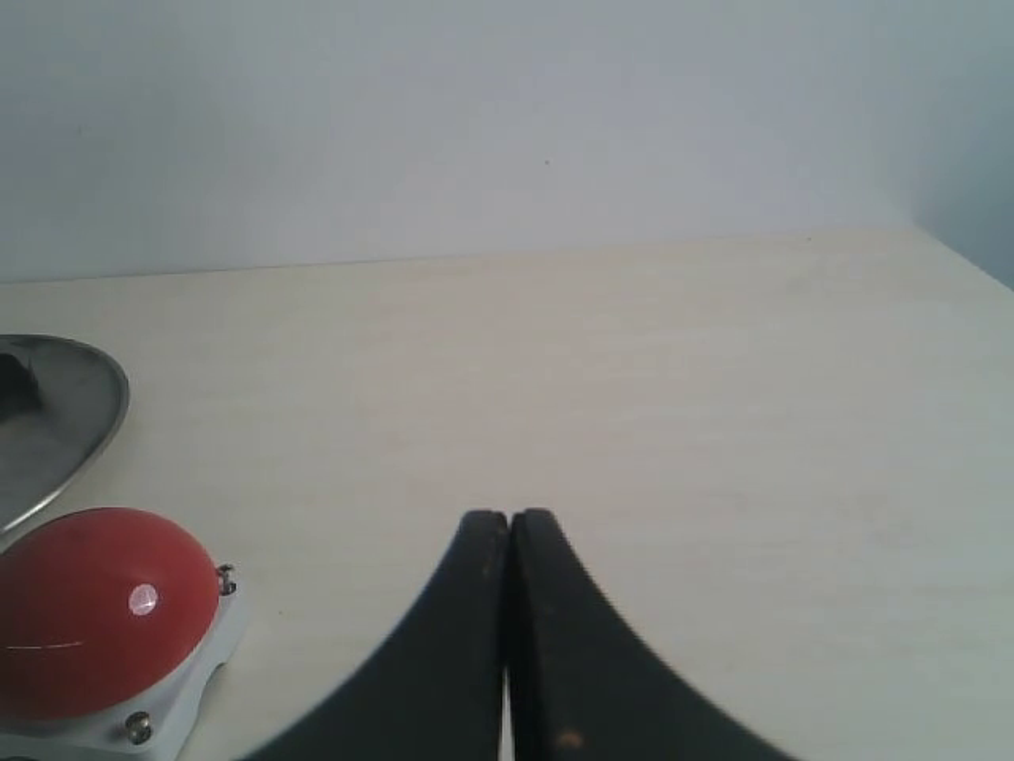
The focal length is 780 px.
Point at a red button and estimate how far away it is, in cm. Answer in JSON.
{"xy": [106, 587], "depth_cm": 30.1}
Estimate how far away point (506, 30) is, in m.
0.588
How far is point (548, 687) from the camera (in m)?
0.072
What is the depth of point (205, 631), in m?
0.307
